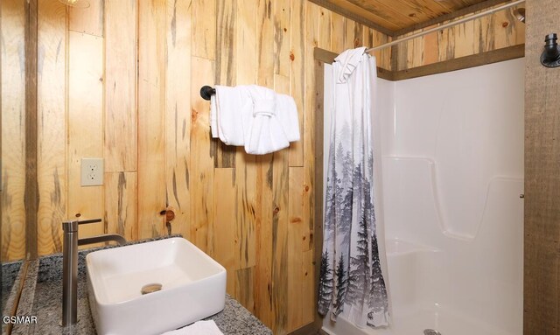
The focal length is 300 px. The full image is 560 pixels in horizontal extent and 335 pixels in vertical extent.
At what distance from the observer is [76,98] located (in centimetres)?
119

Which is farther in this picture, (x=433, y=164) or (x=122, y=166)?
(x=433, y=164)

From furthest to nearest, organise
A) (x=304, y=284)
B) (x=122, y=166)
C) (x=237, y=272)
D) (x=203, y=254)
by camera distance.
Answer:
(x=304, y=284)
(x=237, y=272)
(x=122, y=166)
(x=203, y=254)

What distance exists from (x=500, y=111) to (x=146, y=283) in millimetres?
2208

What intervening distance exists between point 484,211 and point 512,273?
394 mm

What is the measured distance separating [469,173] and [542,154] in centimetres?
99

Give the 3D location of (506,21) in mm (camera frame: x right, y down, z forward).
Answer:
(1459, -943, 1949)

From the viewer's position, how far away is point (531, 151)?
1.18m

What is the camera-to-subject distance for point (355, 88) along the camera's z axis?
6.07 ft

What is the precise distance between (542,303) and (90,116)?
1923 mm

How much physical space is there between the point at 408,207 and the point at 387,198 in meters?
0.17

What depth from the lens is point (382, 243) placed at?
1.79 meters

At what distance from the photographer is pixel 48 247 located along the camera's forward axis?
1156mm

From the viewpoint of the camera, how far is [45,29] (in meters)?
1.13

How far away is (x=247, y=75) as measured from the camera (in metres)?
1.68

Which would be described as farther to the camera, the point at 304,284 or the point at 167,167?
the point at 304,284

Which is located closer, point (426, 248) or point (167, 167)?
point (167, 167)

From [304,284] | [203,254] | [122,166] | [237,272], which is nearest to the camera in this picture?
[203,254]

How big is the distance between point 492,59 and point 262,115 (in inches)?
62.5

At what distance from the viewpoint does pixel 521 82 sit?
71.4 inches

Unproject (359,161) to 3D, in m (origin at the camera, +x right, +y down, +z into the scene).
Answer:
(0.48, -0.04, 1.82)

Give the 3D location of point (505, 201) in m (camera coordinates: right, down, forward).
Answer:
(1.41, 0.21, 1.89)

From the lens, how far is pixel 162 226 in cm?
142
